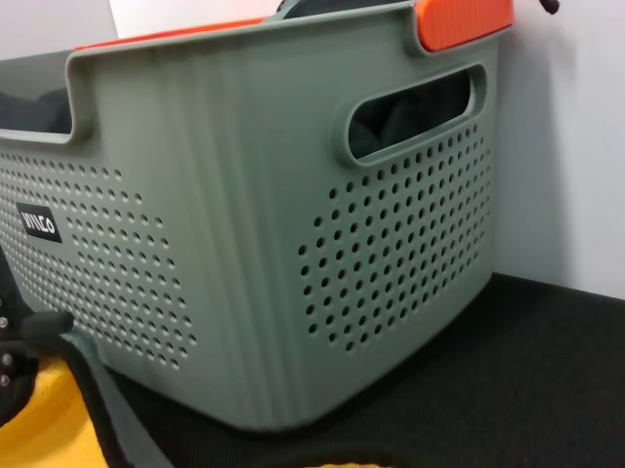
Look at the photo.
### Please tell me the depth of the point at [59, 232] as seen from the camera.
~33.4 cm

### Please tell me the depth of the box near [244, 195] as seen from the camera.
~23.7 cm

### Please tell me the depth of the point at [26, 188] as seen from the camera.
~34.3 cm

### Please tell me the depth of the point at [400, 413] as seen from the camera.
~30.3 cm

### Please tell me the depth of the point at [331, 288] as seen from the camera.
~28.0 cm

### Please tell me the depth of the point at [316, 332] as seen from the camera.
~28.1 cm

